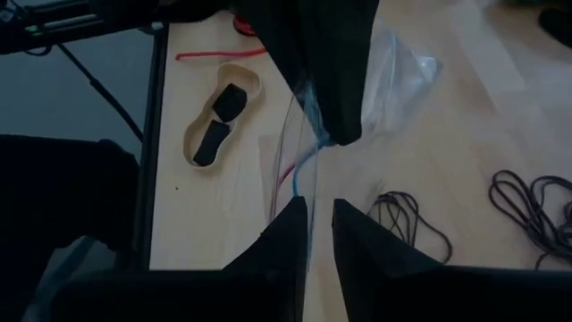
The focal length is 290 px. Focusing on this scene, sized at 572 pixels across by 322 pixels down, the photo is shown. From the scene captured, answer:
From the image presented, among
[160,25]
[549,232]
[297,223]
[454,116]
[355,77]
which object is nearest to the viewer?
[297,223]

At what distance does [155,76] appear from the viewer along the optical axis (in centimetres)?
39.0

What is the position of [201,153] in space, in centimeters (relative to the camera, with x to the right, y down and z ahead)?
(-9.3, -1.0, 31.0)

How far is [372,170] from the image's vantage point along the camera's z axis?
0.969 ft

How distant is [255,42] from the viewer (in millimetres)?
393

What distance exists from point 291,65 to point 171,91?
31.6 cm

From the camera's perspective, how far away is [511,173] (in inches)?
10.82

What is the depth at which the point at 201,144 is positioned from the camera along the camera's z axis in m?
0.314

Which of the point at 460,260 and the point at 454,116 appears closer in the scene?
the point at 460,260

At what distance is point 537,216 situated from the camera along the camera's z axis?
9.99 inches

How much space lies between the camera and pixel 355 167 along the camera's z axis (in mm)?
299

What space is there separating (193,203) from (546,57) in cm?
42.6

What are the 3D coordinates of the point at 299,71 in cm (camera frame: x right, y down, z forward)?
(0.4, -3.3, 10.5)

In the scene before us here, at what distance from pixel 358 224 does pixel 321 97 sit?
4.6cm

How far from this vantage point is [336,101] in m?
0.100

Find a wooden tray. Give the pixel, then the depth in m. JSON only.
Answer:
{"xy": [219, 121], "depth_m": 0.334}

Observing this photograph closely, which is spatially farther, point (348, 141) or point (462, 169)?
point (462, 169)

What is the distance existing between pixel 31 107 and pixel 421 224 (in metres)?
1.550
